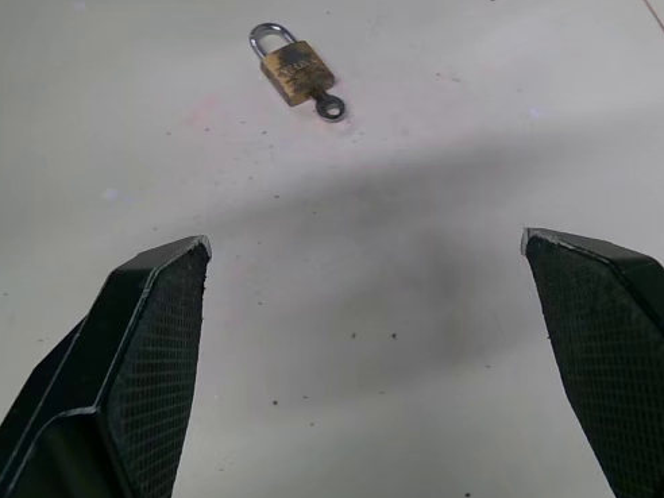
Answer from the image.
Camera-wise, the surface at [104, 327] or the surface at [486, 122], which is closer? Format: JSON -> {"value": "surface at [104, 327]"}
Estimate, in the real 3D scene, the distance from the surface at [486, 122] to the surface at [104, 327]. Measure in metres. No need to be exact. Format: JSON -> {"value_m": 0.19}
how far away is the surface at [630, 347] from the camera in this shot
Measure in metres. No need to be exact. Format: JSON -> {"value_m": 0.07}
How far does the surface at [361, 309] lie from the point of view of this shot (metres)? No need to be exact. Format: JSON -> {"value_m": 0.18}
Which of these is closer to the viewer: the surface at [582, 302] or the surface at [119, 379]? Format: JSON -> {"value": "surface at [119, 379]"}
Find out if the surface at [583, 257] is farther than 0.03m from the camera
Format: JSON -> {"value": true}
